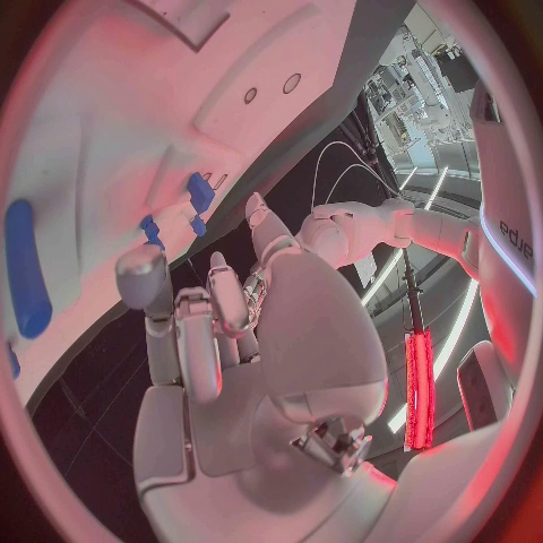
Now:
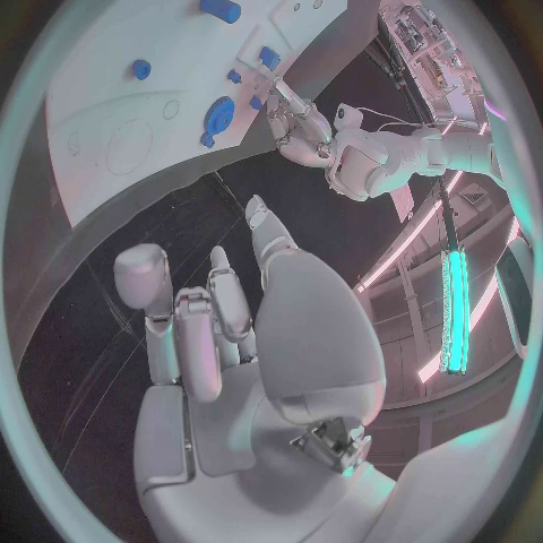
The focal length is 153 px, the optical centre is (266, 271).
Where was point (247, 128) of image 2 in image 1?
[193, 237]
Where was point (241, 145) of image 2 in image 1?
[189, 249]
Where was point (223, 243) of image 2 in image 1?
hidden
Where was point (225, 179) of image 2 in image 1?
hidden
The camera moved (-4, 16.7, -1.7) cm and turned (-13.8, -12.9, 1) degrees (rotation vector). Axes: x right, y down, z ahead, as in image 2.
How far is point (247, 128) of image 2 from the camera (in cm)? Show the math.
Match in image 1: (193, 237)
Lens distortion: too large to triangulate
Estimated depth ≈ 33.1 cm
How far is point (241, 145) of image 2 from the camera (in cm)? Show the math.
Match in image 1: (189, 249)
Lens distortion: too large to triangulate
Estimated depth ≈ 39.0 cm
